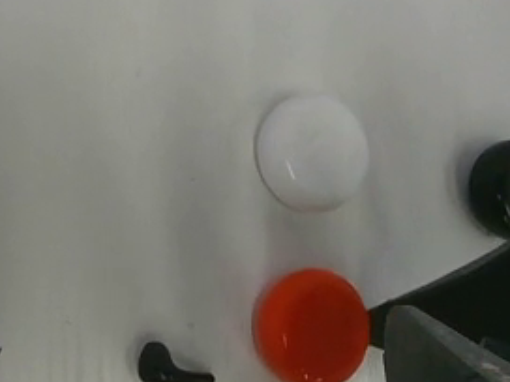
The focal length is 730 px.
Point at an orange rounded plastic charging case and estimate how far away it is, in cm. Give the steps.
Pixel: (310, 315)
Opposite edges: (270, 287), (353, 369)
Apparent size = √((353 - 270)² + (369 - 287)²) = 117 px
Actual size ≈ 4.6 cm
Depth = focal length · actual size / apparent size = 730 · 4.6 / 117 = 28.7 cm
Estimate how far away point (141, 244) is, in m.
0.28
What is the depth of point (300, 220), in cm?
31.1
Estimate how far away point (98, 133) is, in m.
0.28
